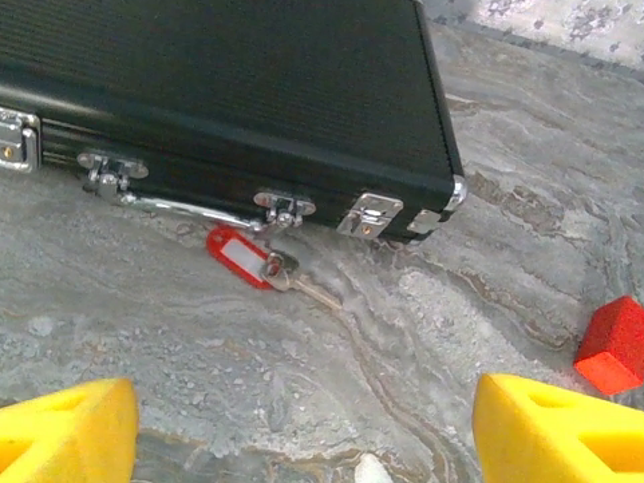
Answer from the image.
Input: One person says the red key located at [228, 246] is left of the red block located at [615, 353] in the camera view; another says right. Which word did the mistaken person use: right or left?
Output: right
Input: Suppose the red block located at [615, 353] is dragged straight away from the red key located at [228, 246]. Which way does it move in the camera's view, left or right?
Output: right
